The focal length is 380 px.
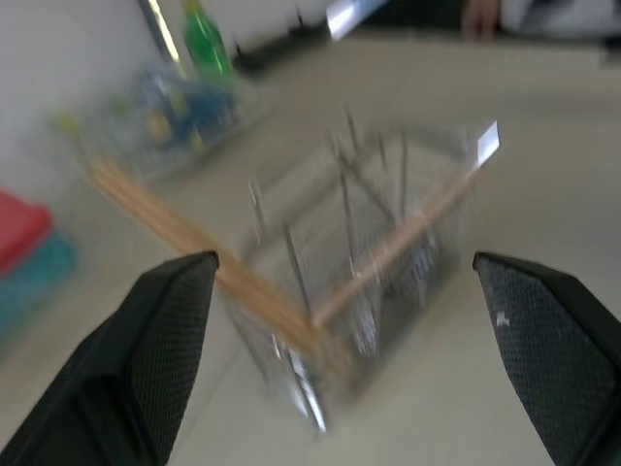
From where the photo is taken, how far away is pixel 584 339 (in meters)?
0.064

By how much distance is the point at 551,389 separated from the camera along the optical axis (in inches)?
2.85

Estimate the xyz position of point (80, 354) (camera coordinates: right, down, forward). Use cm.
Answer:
(-3.7, 1.9, 6.1)

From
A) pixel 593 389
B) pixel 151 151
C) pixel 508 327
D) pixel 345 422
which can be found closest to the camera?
pixel 593 389

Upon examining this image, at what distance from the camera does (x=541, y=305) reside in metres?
0.075

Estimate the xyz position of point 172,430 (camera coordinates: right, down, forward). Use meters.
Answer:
(-0.026, 0.037, 0.073)

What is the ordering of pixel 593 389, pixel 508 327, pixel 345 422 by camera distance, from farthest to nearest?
1. pixel 345 422
2. pixel 508 327
3. pixel 593 389

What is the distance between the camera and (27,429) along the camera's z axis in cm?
5.4

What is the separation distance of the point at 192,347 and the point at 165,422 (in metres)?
0.017

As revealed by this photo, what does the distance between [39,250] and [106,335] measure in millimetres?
446

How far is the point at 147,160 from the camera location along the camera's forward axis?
501mm

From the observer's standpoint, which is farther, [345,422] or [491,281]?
[345,422]

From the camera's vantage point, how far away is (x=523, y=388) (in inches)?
3.21

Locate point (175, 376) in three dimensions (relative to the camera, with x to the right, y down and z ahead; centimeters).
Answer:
(-2.6, 2.7, 7.4)

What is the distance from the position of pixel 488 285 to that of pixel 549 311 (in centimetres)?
2.4

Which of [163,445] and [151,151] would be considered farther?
[151,151]

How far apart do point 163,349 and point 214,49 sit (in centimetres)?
67.8

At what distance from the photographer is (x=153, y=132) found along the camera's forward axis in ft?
1.720

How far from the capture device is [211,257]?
100 mm

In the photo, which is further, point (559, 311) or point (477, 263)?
point (477, 263)

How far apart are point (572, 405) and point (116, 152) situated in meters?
0.578

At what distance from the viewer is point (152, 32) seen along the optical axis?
85.9 cm

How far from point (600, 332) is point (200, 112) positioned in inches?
23.33
